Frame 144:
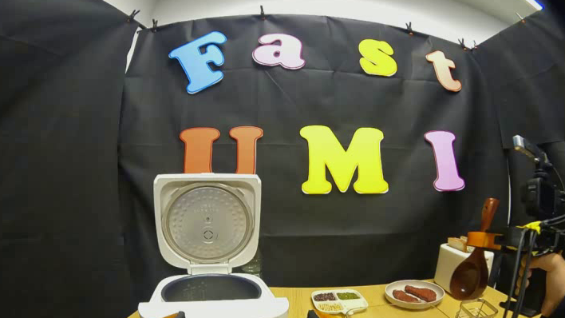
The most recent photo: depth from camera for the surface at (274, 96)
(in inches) 38.7
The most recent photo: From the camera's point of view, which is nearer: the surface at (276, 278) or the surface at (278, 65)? surface at (276, 278)
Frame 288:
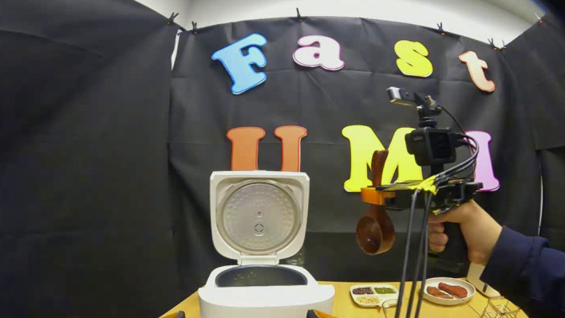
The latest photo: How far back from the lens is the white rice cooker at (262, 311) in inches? 11.8
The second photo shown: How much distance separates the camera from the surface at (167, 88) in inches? 39.2
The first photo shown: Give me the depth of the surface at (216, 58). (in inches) 39.6
